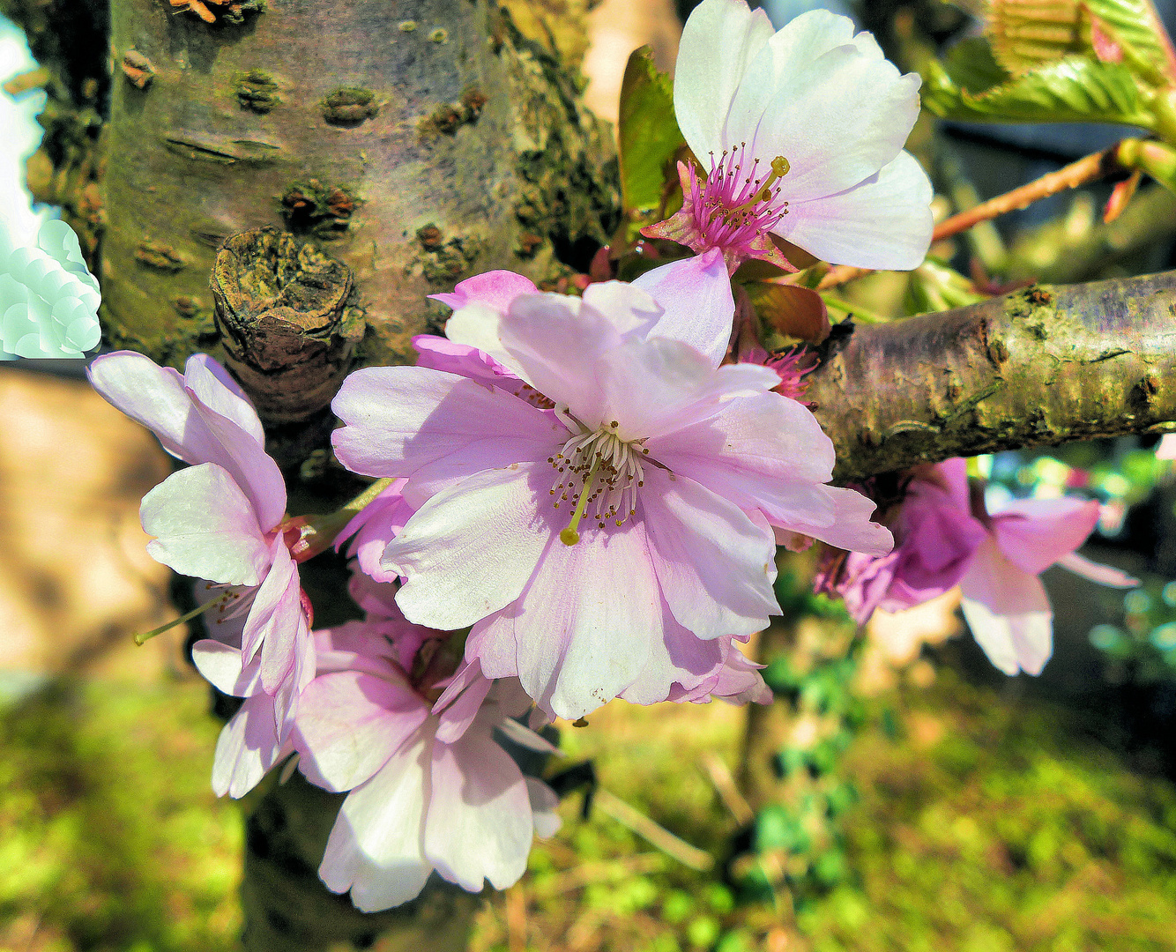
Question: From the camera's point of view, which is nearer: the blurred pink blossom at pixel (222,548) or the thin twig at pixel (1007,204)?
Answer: the blurred pink blossom

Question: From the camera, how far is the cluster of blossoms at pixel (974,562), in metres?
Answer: 0.083 m

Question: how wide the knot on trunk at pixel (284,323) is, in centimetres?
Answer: 1.0 cm

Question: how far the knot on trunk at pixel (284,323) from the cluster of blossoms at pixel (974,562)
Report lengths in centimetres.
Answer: 6.6 cm

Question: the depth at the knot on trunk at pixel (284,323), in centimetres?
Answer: 6.2 cm

